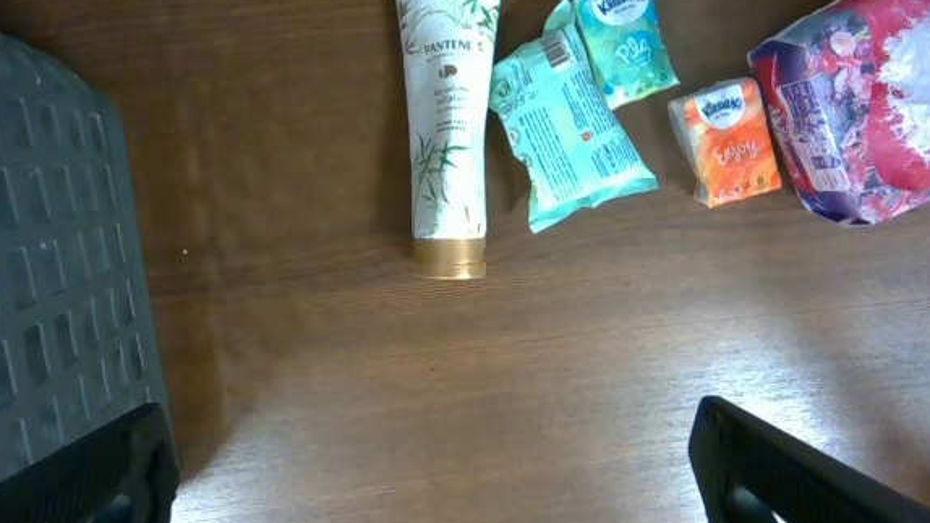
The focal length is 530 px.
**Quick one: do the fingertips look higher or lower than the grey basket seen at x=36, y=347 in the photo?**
lower

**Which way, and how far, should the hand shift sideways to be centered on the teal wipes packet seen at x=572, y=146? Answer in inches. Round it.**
3 to the right

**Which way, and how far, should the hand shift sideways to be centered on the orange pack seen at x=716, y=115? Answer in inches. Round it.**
7 to the right

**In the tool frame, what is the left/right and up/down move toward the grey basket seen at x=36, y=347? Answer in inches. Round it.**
7 to the left, 3 down

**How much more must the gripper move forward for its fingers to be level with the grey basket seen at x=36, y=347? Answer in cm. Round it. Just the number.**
12

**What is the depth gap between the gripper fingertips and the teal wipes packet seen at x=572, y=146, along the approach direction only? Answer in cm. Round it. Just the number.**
25

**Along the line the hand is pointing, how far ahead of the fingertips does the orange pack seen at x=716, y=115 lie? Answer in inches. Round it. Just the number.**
11

